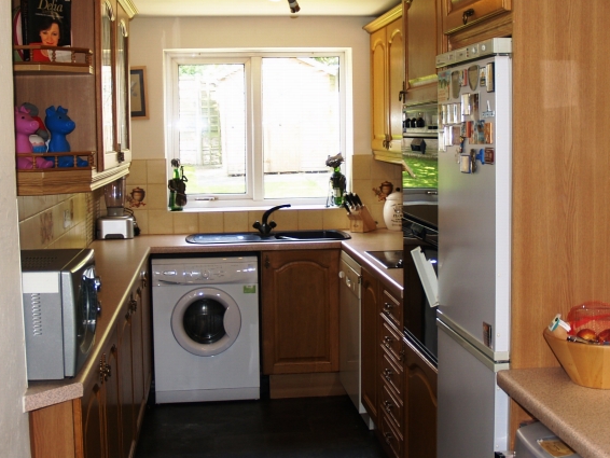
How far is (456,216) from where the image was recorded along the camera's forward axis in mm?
2192

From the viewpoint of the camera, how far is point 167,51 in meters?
4.69

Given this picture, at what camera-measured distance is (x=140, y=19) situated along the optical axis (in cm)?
458

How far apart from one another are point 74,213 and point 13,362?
2145 millimetres

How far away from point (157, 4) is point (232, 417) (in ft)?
7.59

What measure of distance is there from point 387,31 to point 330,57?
2.53 feet

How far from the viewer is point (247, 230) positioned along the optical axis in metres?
4.74

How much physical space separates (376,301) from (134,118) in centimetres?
211

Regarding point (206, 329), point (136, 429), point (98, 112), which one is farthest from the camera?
point (206, 329)

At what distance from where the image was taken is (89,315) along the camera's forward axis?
6.90ft

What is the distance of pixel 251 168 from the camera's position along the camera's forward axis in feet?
16.0

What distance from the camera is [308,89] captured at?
4.90m

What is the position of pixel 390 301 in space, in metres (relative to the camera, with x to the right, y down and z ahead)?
(0.36, 0.30, 3.13)

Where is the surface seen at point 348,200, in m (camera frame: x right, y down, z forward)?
(0.27, -0.17, 4.62)

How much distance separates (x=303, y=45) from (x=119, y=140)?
1.61 m

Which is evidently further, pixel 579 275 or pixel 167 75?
pixel 167 75

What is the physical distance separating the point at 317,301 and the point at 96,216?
141 cm

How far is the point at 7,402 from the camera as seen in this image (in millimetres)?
1696

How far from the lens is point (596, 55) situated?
1976mm

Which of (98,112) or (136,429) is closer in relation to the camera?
(98,112)

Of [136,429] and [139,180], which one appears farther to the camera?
[139,180]

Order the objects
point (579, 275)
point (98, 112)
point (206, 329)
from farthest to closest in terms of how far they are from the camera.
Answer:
point (206, 329)
point (98, 112)
point (579, 275)

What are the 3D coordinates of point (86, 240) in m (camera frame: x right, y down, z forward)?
(-1.20, 0.06, 4.13)
